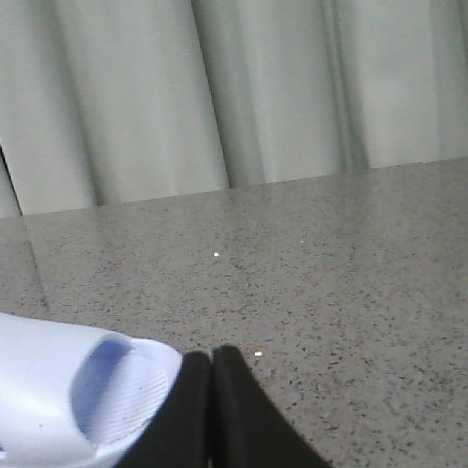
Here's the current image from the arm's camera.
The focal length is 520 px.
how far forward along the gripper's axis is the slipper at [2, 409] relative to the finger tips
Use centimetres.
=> 8.4 centimeters
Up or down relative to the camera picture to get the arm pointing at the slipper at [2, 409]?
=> down
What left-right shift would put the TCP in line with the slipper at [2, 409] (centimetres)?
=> 8.7 centimeters to the left
